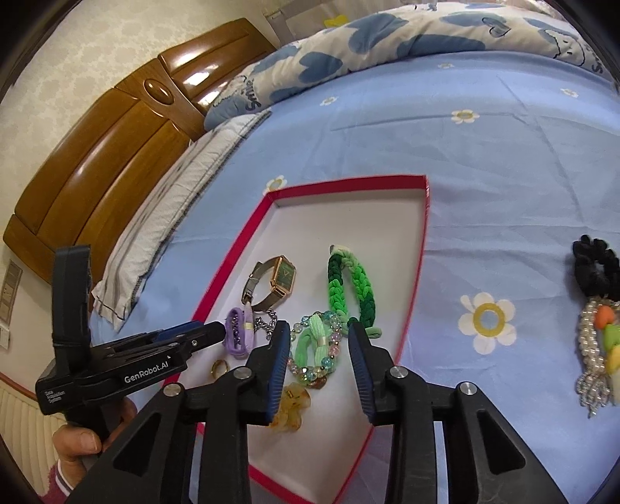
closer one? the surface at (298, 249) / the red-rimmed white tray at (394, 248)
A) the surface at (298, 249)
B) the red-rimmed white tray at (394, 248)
B) the red-rimmed white tray at (394, 248)
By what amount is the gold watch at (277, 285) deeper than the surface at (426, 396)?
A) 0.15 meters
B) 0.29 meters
A) 0.15 meters
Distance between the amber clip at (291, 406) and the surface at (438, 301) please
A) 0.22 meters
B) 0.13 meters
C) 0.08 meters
B) 0.13 meters
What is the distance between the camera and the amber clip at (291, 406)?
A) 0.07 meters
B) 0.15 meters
B) 0.15 meters
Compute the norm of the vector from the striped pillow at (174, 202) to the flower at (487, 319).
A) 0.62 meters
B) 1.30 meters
A) 0.62 meters
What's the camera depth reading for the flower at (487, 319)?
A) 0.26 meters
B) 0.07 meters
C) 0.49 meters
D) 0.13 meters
D) 0.13 meters
